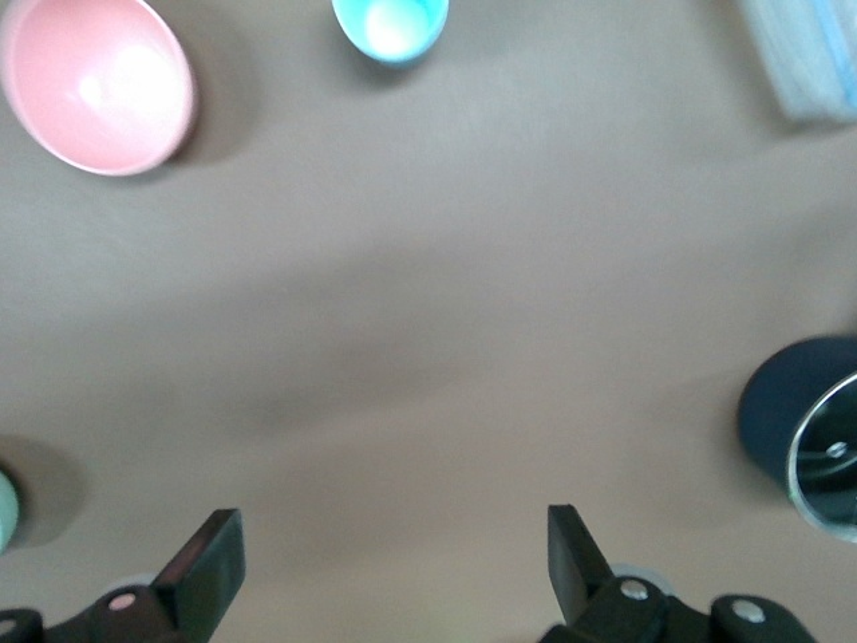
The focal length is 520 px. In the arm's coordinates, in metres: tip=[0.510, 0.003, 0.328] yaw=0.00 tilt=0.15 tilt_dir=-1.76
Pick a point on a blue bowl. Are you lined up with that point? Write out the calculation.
Blue bowl: pixel (394, 32)
Going straight down, the gripper lands at: (426, 296)
Gap right in the picture ≈ -0.023 m
Gap up in the picture ≈ 0.220 m
Picture right, in the arm's axes = (cos(yaw), sin(yaw)) = (cos(0.00), sin(0.00)) = (1.000, 0.000)
Picture up, in the arm's axes = (-sin(yaw), cos(yaw)) = (0.000, 1.000)
Move = gap right × picture right + gap up × picture up = -0.023 × (1.000, 0.000) + 0.220 × (0.000, 1.000) = (-0.023, 0.220) m
Target = tip + move = (0.510, 0.003) + (-0.023, 0.220) = (0.487, 0.223) m
Distance to move = √((-0.023)² + 0.220²) = 0.221 m
Lined up (within 0.02 m)? 0.221 ≥ 0.02, so no
